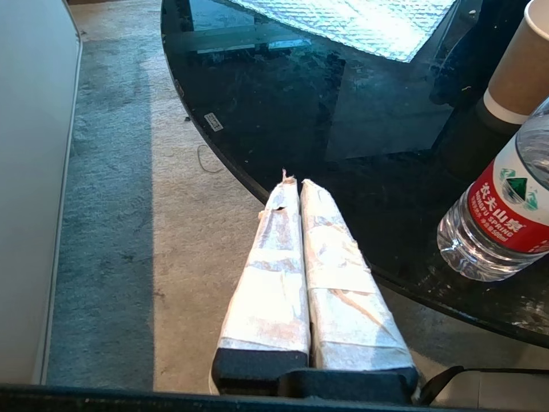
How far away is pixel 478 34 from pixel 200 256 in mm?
593

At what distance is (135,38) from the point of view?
1123mm

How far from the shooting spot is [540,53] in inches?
12.48

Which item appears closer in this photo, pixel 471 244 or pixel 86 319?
pixel 471 244

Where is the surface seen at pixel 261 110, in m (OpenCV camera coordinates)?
(-0.014, -0.098, 0.383)

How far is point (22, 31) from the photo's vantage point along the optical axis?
0.571 meters

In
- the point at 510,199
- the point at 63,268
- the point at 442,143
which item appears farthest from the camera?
the point at 63,268

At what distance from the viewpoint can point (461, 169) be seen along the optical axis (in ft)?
1.156

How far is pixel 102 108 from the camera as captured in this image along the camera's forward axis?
0.967 metres

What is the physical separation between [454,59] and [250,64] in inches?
9.18

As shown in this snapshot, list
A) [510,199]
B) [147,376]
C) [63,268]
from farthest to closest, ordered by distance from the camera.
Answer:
[63,268]
[147,376]
[510,199]

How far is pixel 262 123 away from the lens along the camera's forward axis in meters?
0.374

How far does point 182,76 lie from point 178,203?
0.453 meters

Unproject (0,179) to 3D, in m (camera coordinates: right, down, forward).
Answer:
(-0.350, -0.033, 0.460)

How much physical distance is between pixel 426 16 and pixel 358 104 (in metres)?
0.188

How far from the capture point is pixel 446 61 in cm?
42.8

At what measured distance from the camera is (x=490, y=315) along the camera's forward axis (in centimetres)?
28.0

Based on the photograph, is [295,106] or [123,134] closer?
[295,106]

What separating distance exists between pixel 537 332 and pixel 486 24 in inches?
14.77

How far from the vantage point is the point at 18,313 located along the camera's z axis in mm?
451

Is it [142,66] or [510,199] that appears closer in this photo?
[510,199]

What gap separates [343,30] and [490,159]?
0.751ft

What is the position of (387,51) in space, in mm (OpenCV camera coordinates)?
(130, -178, 435)
